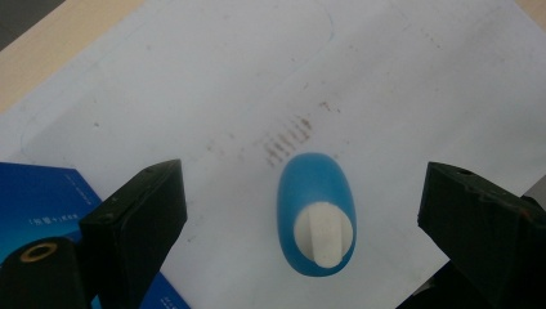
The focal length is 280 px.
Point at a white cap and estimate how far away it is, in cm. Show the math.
Pixel: (323, 228)
Edge pixels: (298, 216), (348, 249)
Size in pixels = √((348 − 298)² + (249 − 216)²) = 60 px
True size ≈ 3.2 cm
Depth = focal length × true size ÷ size in pixels = 280 × 3.2 ÷ 60 = 14.9 cm
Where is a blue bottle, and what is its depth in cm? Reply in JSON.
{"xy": [316, 206], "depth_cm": 15.9}
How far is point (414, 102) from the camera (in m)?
0.35
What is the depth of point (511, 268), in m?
0.06
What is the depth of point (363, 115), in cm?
35.0
